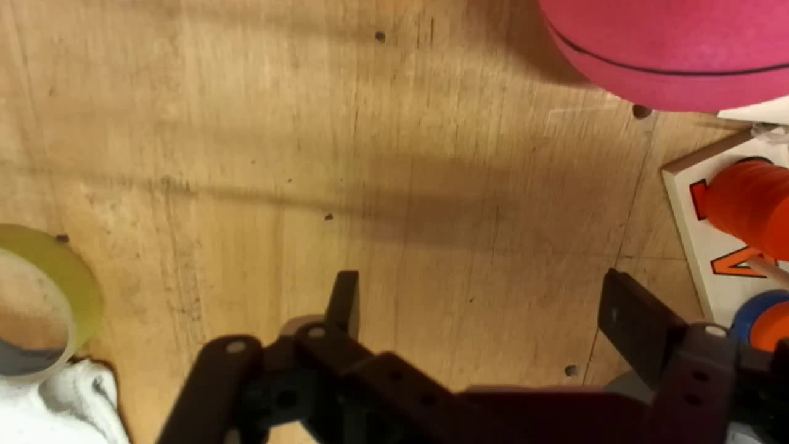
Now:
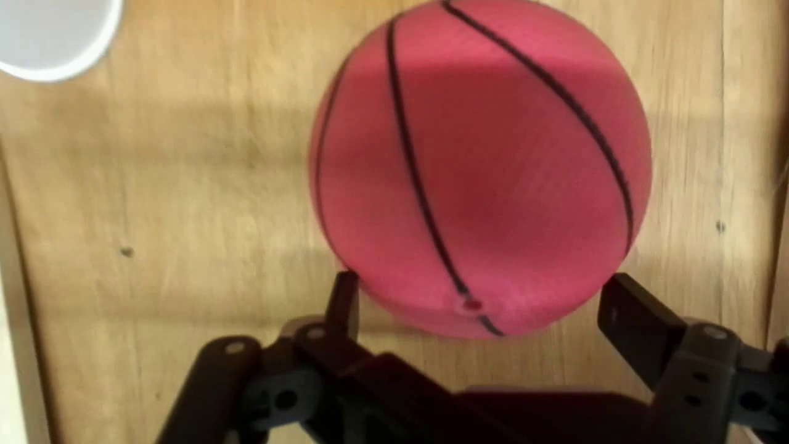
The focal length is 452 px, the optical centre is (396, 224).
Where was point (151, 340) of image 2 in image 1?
[36, 26]
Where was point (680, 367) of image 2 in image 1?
on the gripper
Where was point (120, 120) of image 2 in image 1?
out of view
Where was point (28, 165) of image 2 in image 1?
out of view
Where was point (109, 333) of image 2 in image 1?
out of view
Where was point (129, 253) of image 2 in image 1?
out of view
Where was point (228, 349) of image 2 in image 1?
on the gripper
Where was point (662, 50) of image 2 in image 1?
out of view
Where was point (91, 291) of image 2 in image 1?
out of view
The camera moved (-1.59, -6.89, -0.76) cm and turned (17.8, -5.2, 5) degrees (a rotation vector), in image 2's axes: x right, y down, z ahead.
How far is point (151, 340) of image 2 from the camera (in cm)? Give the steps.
Same point in image 1: (36, 26)
Lens distortion: small
With the camera's turn undone = (36, 26) rotated by (-17.8, 5.2, -5) degrees = (112, 210)
Shift in y = 210 - 340 = -130 px
Pixels from centre = 210 - 224 = -14 px
Depth = (focal length * move down - pixels from centre * move ahead) / shift = (452 * (-6.89) - (-14) * (-0.76)) / (-130) = (-3114.28 - 10.64) / (-130) = -3124.92 / (-130) = 24.0 cm
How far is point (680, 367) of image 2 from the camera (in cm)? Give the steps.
Same point in image 1: it moves with the camera, so can't triangulate
Depth by eye ≈ 9.4 cm
